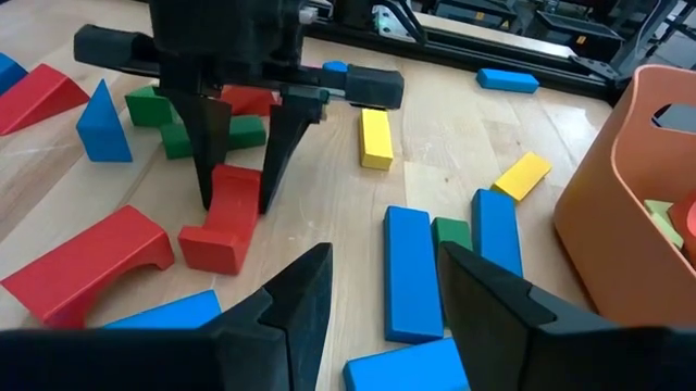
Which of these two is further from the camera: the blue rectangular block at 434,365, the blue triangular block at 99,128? The blue triangular block is deeper.
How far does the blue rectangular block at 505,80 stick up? Its top is 1.7 centimetres up.
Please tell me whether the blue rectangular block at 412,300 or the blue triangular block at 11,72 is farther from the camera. The blue triangular block sits farther back.
